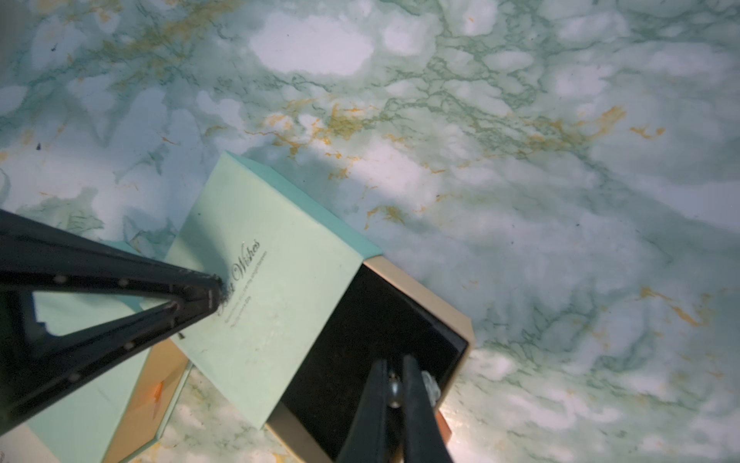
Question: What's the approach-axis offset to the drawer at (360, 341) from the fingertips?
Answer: 0.7 inches

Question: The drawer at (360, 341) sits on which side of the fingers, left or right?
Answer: Left

